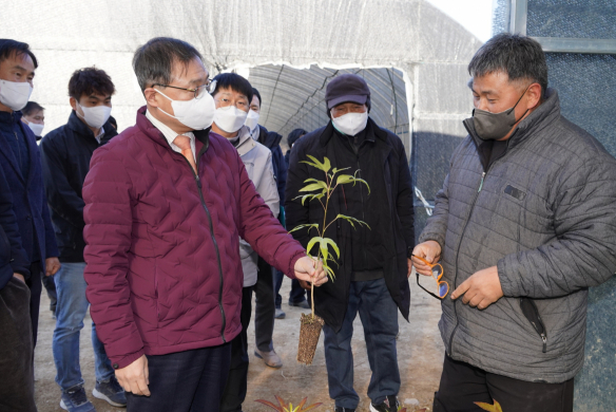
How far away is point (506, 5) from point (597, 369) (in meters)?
2.09

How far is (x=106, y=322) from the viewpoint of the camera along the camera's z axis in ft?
6.01

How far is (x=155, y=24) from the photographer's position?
819cm

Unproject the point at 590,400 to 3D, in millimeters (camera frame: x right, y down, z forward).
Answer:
(1596, 1101, 2907)

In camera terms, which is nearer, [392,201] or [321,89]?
[392,201]

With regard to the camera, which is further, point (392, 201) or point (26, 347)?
point (392, 201)

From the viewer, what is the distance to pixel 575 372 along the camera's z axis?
6.74ft

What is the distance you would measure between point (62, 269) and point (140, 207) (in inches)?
78.9

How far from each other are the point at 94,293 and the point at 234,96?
1938 millimetres

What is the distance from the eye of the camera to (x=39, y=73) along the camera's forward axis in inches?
318

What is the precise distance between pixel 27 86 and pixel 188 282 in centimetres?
188

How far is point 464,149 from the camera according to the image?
2.46 meters

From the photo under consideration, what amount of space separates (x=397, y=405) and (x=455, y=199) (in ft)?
5.72

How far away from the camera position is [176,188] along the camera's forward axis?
2.02 m

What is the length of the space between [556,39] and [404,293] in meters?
1.74

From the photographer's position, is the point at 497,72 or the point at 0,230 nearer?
the point at 497,72

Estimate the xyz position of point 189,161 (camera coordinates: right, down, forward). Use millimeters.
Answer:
(-488, -184, 2130)

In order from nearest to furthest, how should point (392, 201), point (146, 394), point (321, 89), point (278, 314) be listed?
point (146, 394) < point (392, 201) < point (278, 314) < point (321, 89)

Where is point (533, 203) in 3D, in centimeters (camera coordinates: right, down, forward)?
(86, -1, 198)

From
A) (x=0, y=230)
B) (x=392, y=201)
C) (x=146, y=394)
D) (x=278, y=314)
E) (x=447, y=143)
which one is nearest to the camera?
(x=146, y=394)

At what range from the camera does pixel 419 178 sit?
30.5 feet

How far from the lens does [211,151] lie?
7.38ft

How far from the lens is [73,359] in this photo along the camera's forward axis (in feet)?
11.8
